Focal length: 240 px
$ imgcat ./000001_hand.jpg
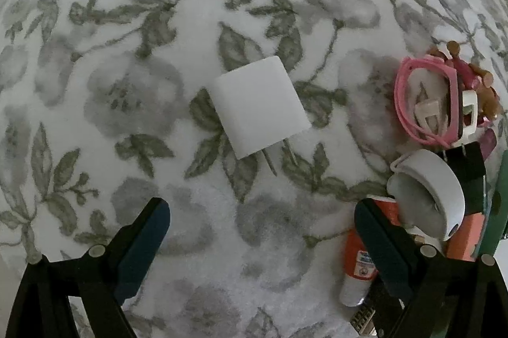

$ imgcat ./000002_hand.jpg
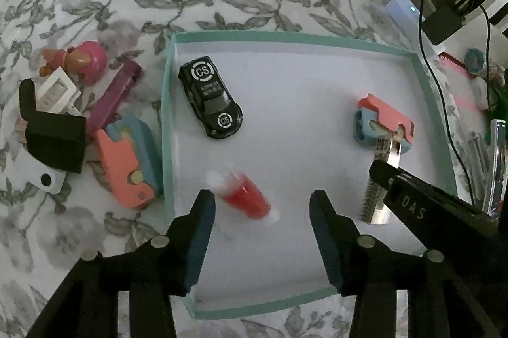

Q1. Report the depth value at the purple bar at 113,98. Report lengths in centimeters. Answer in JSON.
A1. {"value_cm": 18.3}

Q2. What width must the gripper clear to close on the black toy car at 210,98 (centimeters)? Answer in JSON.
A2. {"value_cm": 3.2}

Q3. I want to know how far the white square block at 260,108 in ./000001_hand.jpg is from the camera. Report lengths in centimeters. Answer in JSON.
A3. {"value_cm": 11.5}

